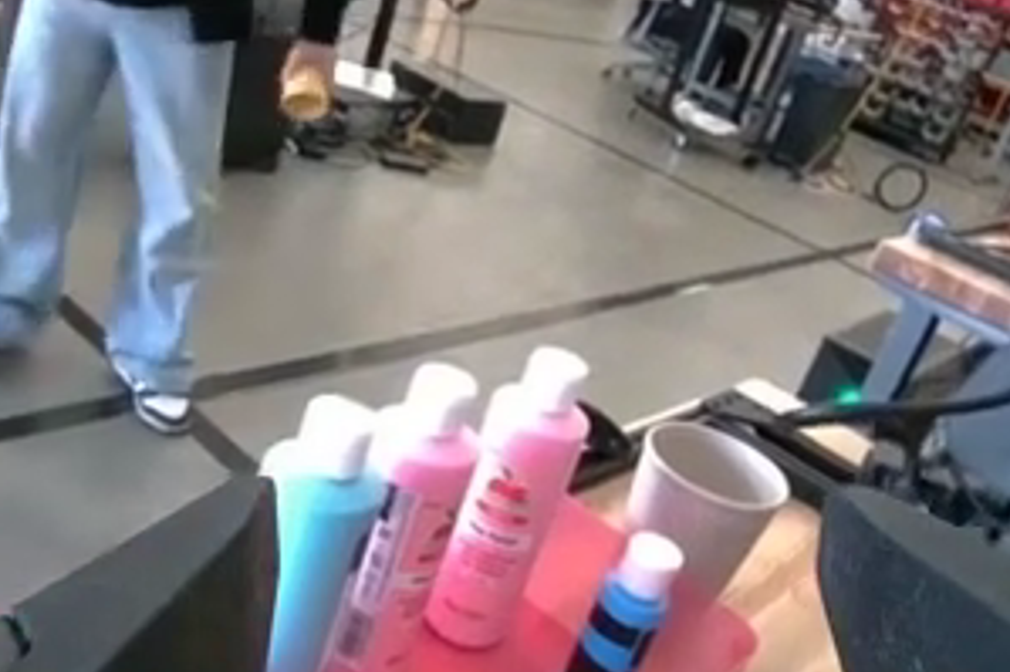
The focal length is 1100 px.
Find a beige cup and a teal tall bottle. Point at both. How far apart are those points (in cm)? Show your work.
Beige cup: pixel (707, 484), depth ≈ 63.1 cm
Teal tall bottle: pixel (332, 491), depth ≈ 41.6 cm
Difference in the image plane ≈ 19.4 cm
Depth difference = 63.1 - 41.6 = 21.5 cm
Total distance = √(difference in the image plane² + depth difference²) = √(19.4² + 21.5²) = 29.0 cm
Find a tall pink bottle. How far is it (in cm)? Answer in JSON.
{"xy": [535, 420], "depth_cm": 52.0}
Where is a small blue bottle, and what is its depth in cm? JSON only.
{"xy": [626, 619], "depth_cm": 52.3}
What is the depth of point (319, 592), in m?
0.429
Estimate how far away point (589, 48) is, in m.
5.857
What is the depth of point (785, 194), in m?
5.367
